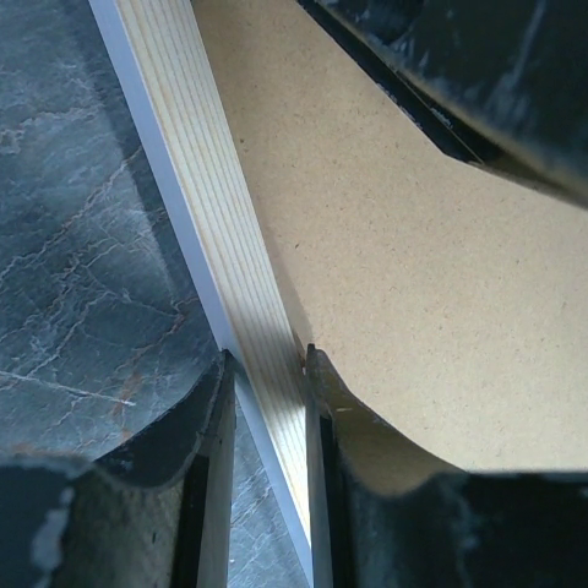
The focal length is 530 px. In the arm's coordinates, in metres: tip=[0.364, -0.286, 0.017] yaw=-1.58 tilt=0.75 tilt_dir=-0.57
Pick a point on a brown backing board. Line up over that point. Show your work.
Brown backing board: pixel (553, 343)
Going straight down, the gripper lands at: (256, 350)
Offset right in the image ≈ 0.135 m
Offset up in the image ≈ -0.020 m
Image right, in the arm's axes = (cos(yaw), sin(yaw)) = (cos(-1.58), sin(-1.58)) = (-0.009, -1.000)
Image up, in the arm's axes = (-sin(yaw), cos(yaw)) = (1.000, -0.009)
Move = offset right * image right + offset up * image up = 0.135 * (-0.009, -1.000) + (-0.020) * (1.000, -0.009) = (-0.021, -0.135) m
Goal = tip + move = (0.364, -0.286) + (-0.021, -0.135) = (0.343, -0.421) m
Distance to move = sqrt((-0.021)^2 + (-0.135)^2) = 0.137 m
Lined up before moving (within 0.02 m)? 0.137 >= 0.02, so no
